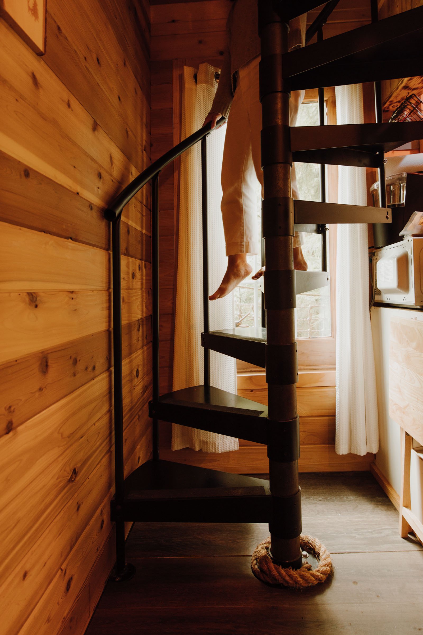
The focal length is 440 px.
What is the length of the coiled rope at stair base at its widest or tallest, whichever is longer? approx. 0.25 meters
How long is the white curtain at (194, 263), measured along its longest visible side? approx. 1.67 meters
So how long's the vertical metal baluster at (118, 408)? approx. 1.11 meters
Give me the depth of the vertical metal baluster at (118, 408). approx. 1.39 meters
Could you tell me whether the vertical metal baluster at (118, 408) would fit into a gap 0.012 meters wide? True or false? false
